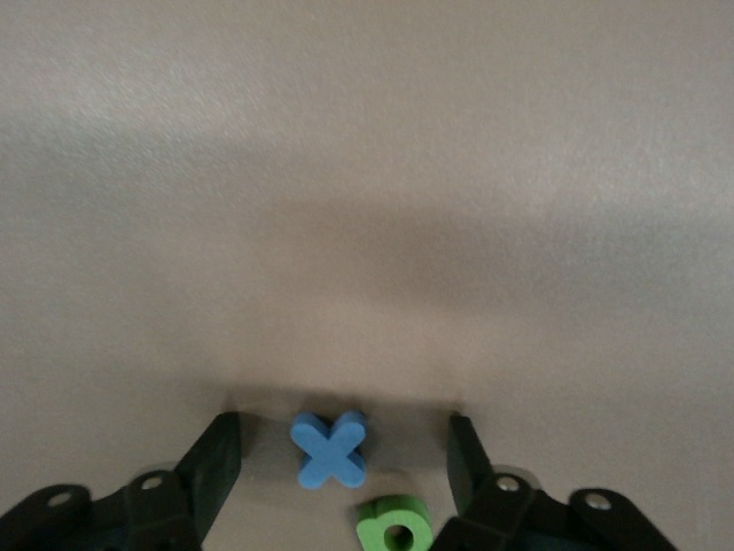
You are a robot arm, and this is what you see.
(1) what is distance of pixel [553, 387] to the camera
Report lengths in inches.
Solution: Pixel [553, 387] sits about 5.8 inches away.
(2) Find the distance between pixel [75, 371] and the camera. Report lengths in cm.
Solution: It's 14.5 centimeters away.
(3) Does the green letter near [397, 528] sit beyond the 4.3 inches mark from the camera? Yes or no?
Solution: yes
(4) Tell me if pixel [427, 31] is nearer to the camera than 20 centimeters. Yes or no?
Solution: yes
